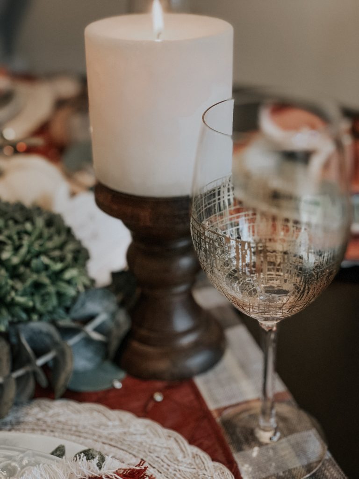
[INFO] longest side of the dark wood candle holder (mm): 123
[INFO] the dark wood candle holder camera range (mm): 571
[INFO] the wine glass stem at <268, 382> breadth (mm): 6
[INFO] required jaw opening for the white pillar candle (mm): 84
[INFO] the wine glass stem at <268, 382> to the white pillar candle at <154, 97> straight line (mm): 186
